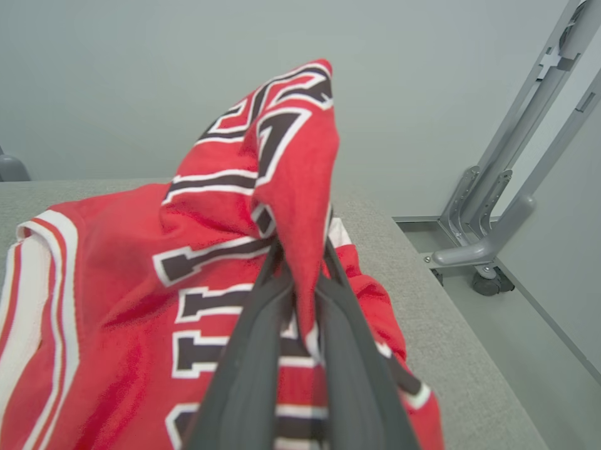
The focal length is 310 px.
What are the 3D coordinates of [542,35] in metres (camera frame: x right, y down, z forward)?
(0.468, -0.368, 0.563)

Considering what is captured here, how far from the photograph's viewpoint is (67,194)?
0.915 ft

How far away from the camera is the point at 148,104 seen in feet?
1.674

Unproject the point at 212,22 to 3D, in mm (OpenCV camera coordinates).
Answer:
(-131, -303, 451)

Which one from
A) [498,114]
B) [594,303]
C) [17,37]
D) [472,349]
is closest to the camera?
[472,349]

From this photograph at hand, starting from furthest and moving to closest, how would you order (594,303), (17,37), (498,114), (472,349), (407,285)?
(498,114) → (594,303) → (17,37) → (407,285) → (472,349)

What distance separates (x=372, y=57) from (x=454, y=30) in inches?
6.06

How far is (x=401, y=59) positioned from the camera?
54.3 centimetres

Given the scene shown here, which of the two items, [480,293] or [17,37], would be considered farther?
[480,293]

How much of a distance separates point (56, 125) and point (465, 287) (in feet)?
2.796

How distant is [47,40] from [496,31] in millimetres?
735

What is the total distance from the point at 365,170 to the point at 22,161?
0.659 meters

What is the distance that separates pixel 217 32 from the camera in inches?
18.15

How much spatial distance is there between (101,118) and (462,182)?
0.784m

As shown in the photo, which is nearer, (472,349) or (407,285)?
(472,349)

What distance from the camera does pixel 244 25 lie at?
0.462 meters

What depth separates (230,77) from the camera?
1.669 ft

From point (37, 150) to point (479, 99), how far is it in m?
0.849

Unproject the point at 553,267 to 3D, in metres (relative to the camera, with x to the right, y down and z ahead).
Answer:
(0.487, 0.081, 0.574)

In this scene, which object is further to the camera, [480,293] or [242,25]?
[480,293]

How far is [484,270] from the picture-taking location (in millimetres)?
667

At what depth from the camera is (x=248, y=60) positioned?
495 mm

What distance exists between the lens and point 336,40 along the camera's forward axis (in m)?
0.502
